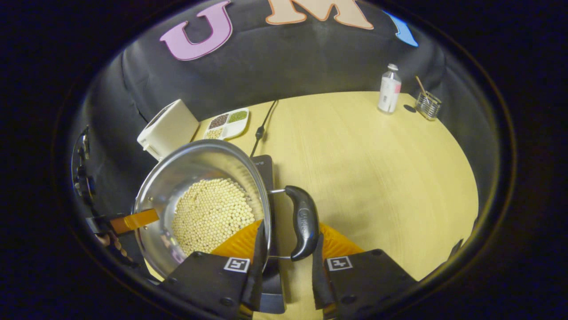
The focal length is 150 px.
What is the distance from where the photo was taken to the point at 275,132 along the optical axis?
380 millimetres

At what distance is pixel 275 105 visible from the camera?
0.48 m

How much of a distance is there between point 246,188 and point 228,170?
4.3 centimetres

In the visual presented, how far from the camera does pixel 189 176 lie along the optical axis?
0.23m

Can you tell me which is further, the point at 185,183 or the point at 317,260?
the point at 185,183

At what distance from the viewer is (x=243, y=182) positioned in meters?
0.20

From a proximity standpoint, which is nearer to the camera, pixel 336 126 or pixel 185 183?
pixel 185 183

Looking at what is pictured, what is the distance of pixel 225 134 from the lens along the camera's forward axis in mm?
393

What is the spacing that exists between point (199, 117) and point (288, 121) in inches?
15.63

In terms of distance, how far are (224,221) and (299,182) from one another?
0.16 meters

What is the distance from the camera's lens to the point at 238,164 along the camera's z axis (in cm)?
17.4

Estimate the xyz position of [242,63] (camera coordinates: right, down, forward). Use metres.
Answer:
(-0.137, -0.371, 0.342)

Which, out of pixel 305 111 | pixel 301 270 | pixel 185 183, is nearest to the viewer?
pixel 301 270

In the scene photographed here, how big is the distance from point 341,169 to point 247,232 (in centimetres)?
22.9

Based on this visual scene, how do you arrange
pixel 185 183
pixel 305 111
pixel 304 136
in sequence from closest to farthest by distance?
pixel 185 183
pixel 304 136
pixel 305 111

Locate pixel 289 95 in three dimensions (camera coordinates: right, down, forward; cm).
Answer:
(2.1, -29.5, 48.8)

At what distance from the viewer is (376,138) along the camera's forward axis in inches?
11.98

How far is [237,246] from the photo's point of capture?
8.7cm

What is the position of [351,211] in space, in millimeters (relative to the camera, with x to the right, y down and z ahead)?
(118, 95, 218)

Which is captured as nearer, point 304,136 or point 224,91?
point 304,136

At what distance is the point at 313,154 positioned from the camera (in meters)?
0.31

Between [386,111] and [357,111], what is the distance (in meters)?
0.11

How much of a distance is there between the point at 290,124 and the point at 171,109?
400 millimetres
